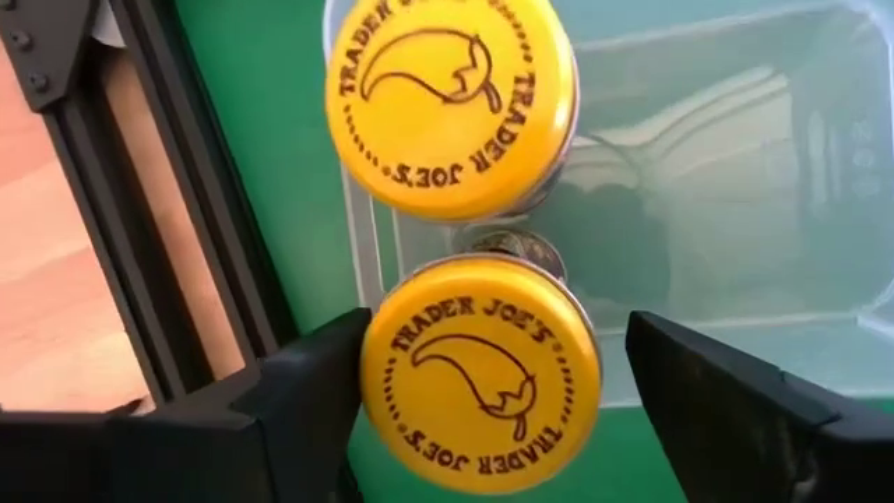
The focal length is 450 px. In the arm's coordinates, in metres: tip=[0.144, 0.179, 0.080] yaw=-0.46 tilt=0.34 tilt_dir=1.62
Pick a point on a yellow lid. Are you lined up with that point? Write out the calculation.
Yellow lid: pixel (479, 363)
Where the gripper would land: (493, 334)
Offset right in the image ~ 0.000 m
Offset up in the image ~ 0.000 m
Image right, in the arm's axes = (cos(yaw), sin(yaw)) = (cos(-0.46), sin(-0.46)) = (0.896, -0.444)
Image up, in the arm's axes = (-sin(yaw), cos(yaw)) = (0.444, 0.896)
Move = offset right * image right + offset up * image up = 0.000 * (0.896, -0.444) + 0.000 * (0.444, 0.896) = (0.000, 0.000) m
Target = tip + move = (0.144, 0.179) + (0.000, 0.000) = (0.144, 0.179) m
Distance to move = sqrt(0.000**2 + 0.000**2) = 0.000 m
Lined up (within 0.02 m)? 0.000 < 0.02, so yes
